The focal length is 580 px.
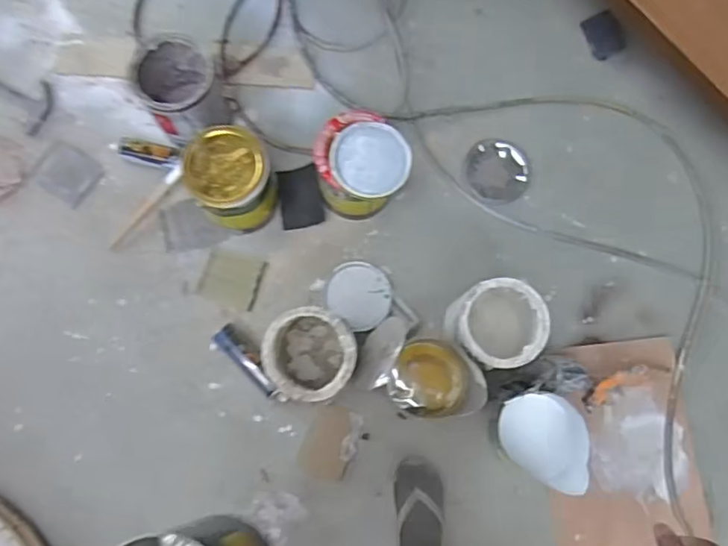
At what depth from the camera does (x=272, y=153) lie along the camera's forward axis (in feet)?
4.289

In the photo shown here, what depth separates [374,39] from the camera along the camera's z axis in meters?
1.407

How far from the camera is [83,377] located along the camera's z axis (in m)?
1.264

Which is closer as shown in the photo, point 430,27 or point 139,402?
point 139,402

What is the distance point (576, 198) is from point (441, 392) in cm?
57.0

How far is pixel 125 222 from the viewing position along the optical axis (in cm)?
128.7

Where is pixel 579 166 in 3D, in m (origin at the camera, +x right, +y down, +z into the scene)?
(0.510, -0.252, 1.366)

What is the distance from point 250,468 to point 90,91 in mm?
963

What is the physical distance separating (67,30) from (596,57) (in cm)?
130.0

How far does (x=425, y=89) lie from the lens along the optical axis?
1449 mm

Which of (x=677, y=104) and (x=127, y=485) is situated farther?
(x=677, y=104)

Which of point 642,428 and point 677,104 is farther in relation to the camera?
point 677,104

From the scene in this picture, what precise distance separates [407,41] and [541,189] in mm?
490

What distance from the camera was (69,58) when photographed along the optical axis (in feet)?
4.602

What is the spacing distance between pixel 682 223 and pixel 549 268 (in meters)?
0.325

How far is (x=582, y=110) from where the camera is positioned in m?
1.344

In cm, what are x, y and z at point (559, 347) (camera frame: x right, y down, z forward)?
(43.7, 16.7, 128.8)

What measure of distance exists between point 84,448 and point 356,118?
91.1 cm

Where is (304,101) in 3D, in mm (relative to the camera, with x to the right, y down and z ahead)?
(-143, -412, 1387)

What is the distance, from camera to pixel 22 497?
121.6 cm

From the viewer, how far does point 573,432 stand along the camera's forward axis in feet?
3.397
